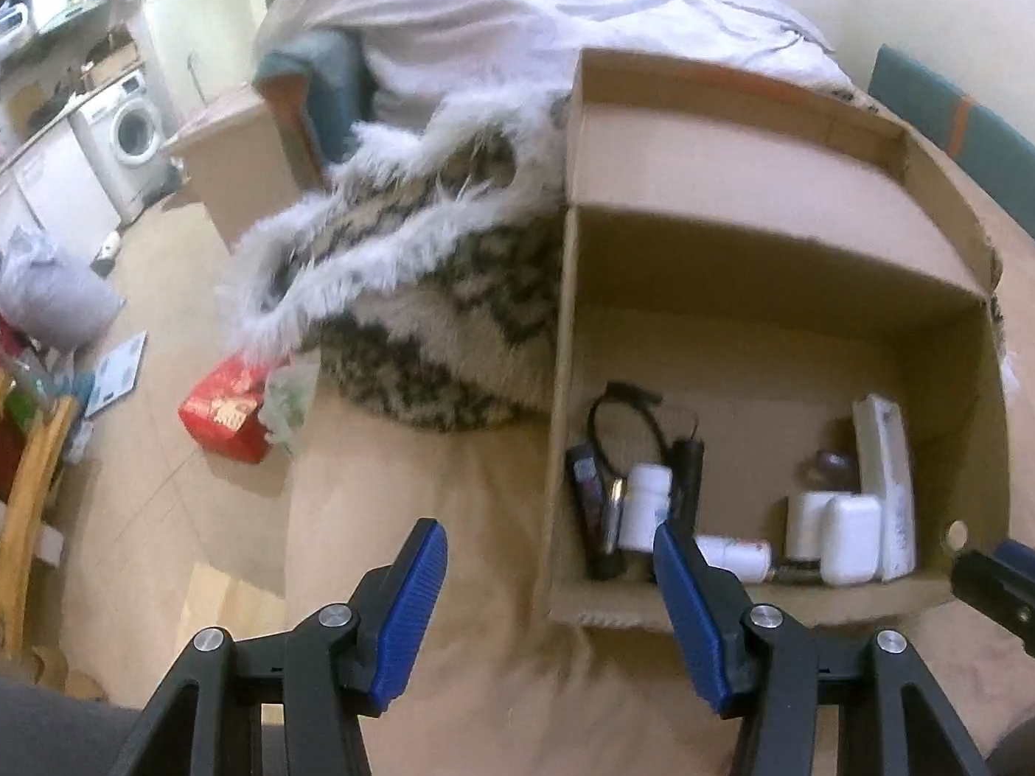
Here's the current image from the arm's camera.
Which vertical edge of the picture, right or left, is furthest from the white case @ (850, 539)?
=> left
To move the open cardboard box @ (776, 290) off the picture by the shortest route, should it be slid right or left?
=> right
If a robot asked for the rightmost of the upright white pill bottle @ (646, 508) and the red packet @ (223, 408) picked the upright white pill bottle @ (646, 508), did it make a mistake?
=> no
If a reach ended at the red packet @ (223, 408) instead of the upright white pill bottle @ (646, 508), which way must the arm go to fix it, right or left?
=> right
